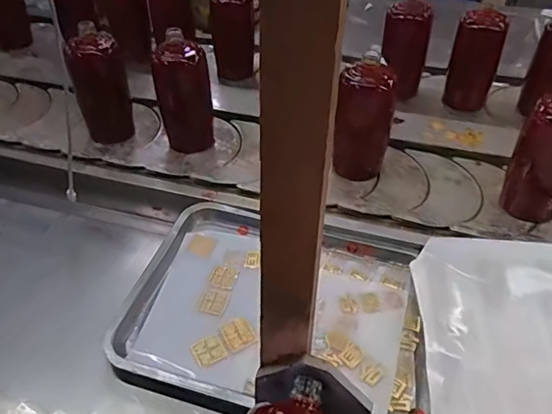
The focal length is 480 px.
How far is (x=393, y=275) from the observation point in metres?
0.613

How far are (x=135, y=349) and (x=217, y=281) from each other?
0.123m

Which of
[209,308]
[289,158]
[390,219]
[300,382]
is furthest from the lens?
[390,219]

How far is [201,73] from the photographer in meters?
0.749

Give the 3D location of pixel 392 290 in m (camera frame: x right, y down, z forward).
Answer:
(0.144, 0.102, 0.599)

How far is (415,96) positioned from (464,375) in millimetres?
571

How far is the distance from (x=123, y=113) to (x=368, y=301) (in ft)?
1.744

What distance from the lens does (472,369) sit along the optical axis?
19.95 inches

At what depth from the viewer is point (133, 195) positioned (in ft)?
2.348

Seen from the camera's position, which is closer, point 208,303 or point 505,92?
point 208,303

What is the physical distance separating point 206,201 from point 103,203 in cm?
15.8

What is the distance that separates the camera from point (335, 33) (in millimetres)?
230

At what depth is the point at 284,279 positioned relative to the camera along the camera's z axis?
0.344 meters

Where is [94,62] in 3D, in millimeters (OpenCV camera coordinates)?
(-285, -227, 745)

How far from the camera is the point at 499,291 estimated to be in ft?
1.881

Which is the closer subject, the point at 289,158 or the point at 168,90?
the point at 289,158

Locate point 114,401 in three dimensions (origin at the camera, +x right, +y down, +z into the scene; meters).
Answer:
(-0.164, 0.197, 0.495)

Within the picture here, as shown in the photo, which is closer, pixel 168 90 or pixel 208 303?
pixel 208 303

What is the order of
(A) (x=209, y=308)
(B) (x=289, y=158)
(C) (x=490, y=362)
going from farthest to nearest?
1. (A) (x=209, y=308)
2. (C) (x=490, y=362)
3. (B) (x=289, y=158)

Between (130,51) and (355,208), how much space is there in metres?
0.571

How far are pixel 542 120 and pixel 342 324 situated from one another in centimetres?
35.7

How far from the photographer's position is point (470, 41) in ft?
2.766

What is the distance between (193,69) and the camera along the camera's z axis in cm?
73.3
